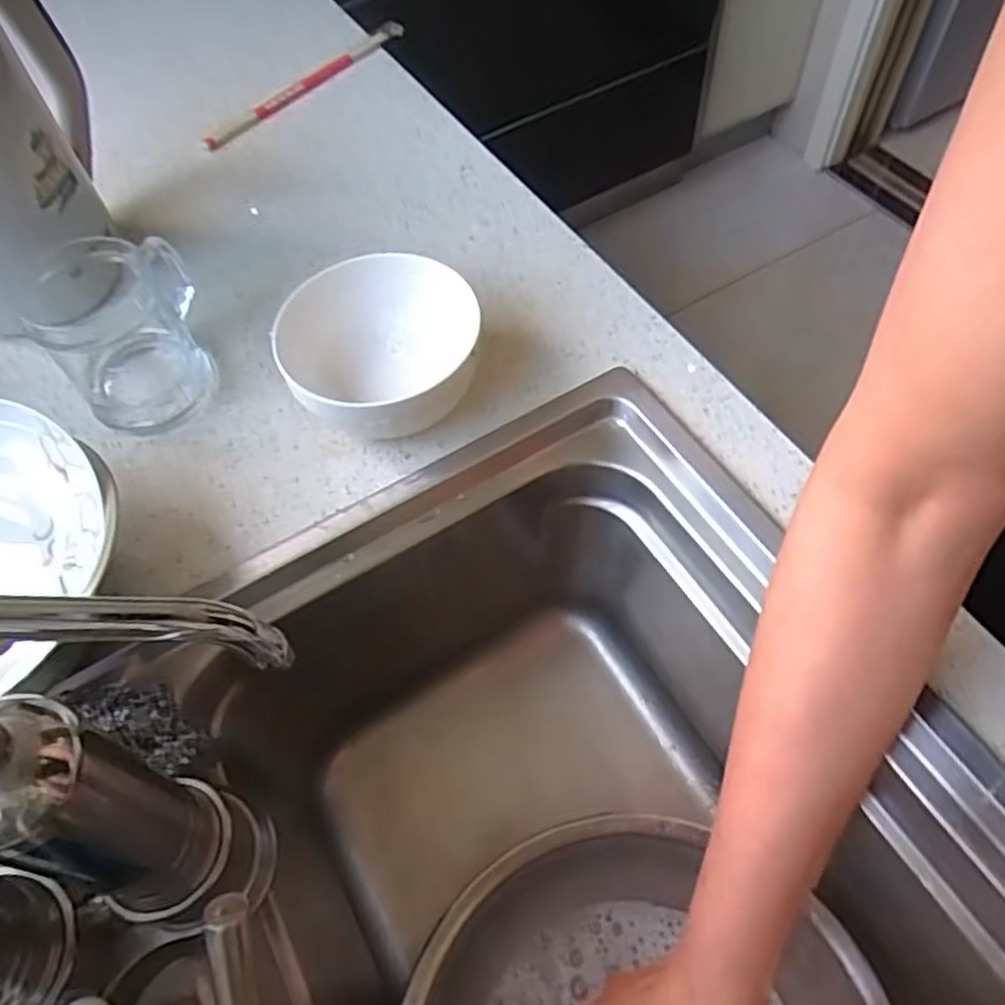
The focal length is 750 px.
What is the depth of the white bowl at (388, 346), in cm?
48.0
